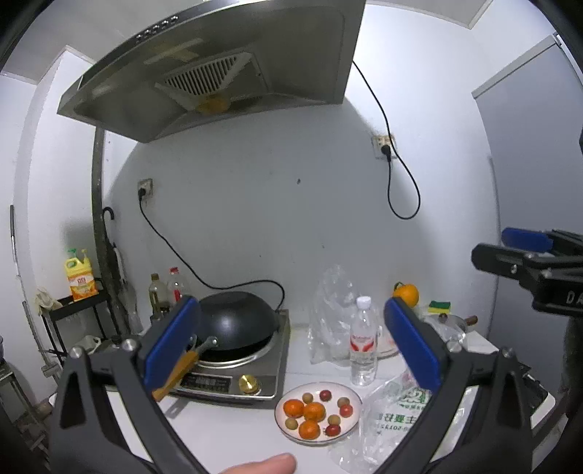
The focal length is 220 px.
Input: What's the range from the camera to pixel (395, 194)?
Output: 73.5 centimetres
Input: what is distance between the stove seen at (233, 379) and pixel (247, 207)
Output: 57.1 centimetres
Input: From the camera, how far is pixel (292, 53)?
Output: 46.0 centimetres
